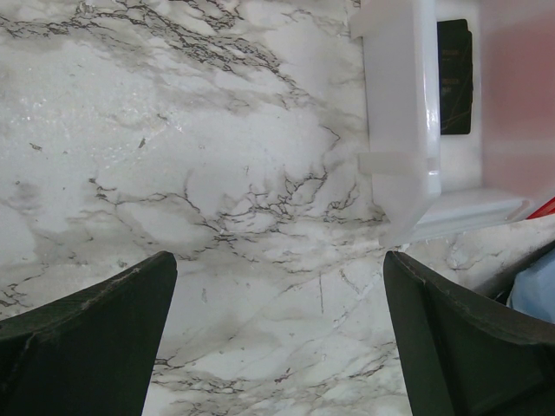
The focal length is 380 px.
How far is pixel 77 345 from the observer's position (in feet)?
0.272

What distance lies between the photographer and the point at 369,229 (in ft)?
0.902

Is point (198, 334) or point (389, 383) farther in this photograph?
point (389, 383)

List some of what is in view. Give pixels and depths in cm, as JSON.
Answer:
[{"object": "holder", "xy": [548, 287], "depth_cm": 29.6}]

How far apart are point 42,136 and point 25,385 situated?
7.32 inches

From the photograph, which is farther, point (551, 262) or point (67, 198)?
point (551, 262)

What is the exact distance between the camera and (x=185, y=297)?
0.812 feet

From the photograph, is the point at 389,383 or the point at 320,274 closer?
the point at 320,274

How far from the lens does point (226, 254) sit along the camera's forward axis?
25.1 centimetres

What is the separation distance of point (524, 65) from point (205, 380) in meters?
0.303

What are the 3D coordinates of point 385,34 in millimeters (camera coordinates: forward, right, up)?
(215, 63, 101)

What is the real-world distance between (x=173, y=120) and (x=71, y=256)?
0.101 metres

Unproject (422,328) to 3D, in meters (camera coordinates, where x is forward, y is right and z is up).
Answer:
(0.103, 0.041, -0.034)

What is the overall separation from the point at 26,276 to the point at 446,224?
0.854 feet

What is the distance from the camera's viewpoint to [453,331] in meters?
0.084

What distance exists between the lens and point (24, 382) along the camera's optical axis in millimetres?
67

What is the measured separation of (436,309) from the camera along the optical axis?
9.3cm

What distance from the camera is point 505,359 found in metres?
0.063
